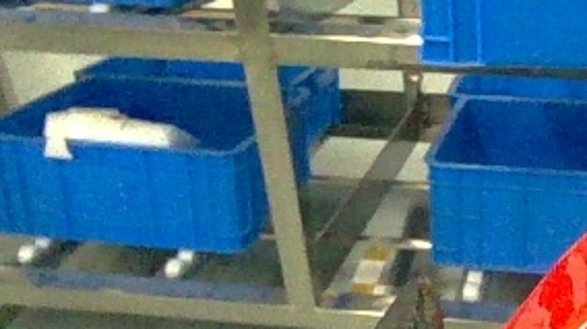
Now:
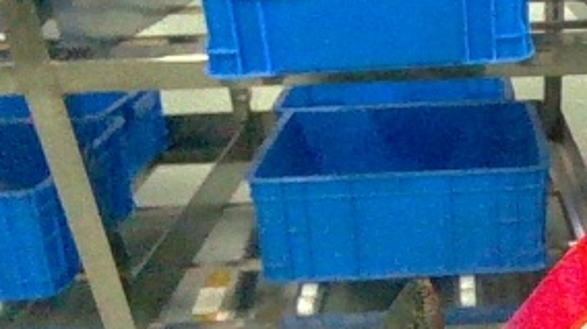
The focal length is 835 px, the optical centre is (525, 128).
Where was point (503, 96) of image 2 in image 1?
out of view
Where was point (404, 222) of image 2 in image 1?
[574, 220]
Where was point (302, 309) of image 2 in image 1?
[468, 294]
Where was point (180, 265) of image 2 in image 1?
[351, 237]
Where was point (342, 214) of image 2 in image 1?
[514, 205]
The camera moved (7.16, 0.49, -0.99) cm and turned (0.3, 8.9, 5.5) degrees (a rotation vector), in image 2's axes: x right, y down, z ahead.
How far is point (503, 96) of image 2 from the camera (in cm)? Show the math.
Match in image 1: out of view, so can't triangulate
Depth by eye ≈ 149.7 cm
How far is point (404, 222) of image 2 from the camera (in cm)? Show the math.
Match in image 1: (574, 220)
Lens distortion: small
Without the rotation = (574, 220) rotated by (-0.3, -8.9, -5.5) degrees = (453, 226)
Parallax in x = 453 - 404 = 49 px
Pixels from centre = 453 - 525 = -72 px
Depth = (focal length × move right - pixels from centre × move ahead) / parallax = (835 × 7.16 - (-72) × (-0.99)) / 49 = (5978.6 - 71.28) / 49 = 5907.32 / 49 = 120.6 cm
